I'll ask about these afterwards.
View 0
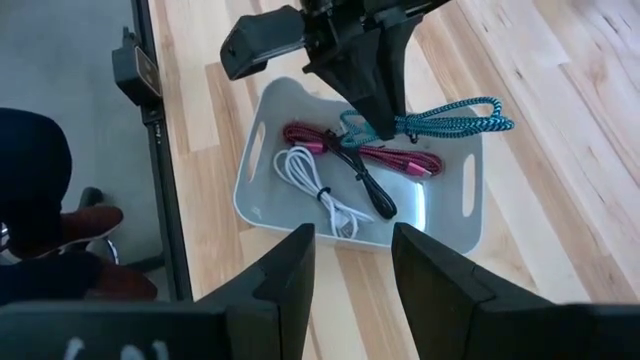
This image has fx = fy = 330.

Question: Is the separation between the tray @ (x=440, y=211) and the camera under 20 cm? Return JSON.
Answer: {"answer": false}

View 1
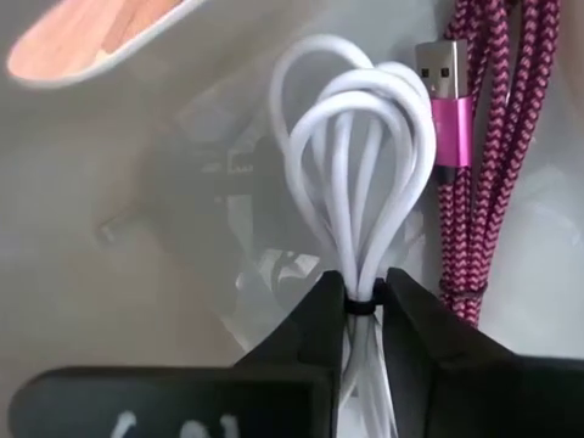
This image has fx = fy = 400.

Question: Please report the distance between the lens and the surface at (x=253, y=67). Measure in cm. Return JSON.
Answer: {"answer_cm": 11.7}

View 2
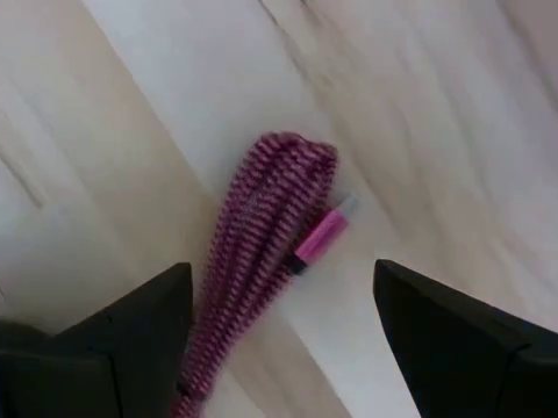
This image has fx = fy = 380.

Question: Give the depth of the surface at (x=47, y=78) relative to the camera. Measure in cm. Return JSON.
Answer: {"answer_cm": 10.4}

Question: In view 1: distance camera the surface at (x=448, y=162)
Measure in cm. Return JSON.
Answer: {"answer_cm": 10.8}

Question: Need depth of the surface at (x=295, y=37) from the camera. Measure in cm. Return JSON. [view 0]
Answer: {"answer_cm": 20.6}

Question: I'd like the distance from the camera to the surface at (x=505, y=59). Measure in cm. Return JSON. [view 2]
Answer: {"answer_cm": 10.0}

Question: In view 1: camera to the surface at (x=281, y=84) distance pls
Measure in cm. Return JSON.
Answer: {"answer_cm": 11.2}

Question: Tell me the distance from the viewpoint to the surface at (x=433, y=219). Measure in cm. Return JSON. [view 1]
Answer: {"answer_cm": 12.3}

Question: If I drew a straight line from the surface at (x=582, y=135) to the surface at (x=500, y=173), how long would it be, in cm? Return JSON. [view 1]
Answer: {"answer_cm": 2.7}

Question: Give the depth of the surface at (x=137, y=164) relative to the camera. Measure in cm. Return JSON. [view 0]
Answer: {"answer_cm": 125.7}

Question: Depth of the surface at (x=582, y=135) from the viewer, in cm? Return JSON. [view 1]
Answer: {"answer_cm": 10.9}

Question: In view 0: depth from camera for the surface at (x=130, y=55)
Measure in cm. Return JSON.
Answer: {"answer_cm": 32.9}

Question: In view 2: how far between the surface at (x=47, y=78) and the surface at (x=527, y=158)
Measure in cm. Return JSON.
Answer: {"answer_cm": 13.5}

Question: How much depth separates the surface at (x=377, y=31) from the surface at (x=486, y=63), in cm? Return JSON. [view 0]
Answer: {"answer_cm": 17.9}

